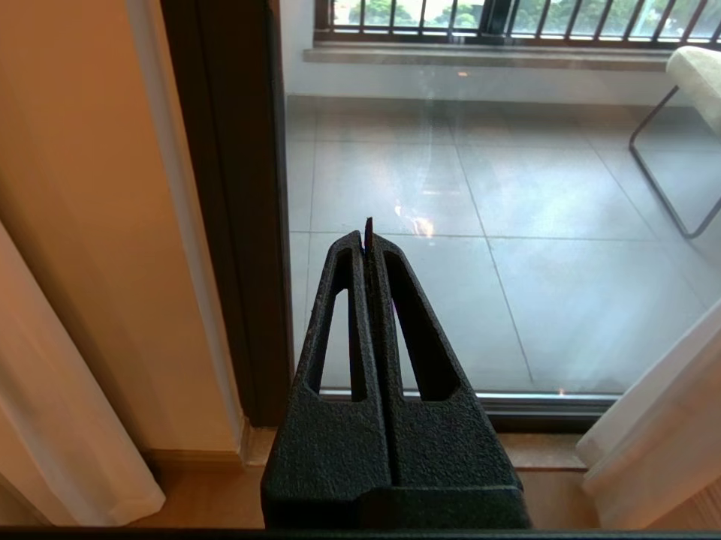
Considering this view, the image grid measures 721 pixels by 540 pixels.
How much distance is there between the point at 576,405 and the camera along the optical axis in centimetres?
114.5

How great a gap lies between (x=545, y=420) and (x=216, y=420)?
735mm

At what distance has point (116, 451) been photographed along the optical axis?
0.728 metres

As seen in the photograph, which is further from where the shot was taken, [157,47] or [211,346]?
[211,346]

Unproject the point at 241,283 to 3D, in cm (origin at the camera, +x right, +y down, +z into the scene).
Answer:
(-18.6, 2.2, 74.7)

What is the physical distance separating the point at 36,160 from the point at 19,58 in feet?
0.348

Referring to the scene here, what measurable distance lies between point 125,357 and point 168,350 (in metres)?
0.070

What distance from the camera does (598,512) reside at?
1.047 m

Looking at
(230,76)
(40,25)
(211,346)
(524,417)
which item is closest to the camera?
(40,25)

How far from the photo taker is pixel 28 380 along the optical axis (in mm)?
569

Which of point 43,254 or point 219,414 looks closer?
point 43,254

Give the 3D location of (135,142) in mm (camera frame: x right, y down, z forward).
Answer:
(-225, -127, 474)

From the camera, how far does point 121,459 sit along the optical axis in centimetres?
74.6

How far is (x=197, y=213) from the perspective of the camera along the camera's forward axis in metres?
0.621

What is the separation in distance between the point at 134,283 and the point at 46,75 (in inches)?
10.52

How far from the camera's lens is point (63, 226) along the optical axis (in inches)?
21.18

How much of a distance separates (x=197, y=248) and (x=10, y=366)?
261mm

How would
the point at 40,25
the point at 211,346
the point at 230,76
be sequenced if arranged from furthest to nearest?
1. the point at 211,346
2. the point at 230,76
3. the point at 40,25

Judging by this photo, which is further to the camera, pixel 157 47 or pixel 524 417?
pixel 524 417

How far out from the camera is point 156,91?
47.0cm

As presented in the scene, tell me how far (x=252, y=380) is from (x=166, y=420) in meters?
0.172

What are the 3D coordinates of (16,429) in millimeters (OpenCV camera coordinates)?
(-444, 206, 589)

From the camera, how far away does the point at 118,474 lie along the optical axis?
765 mm
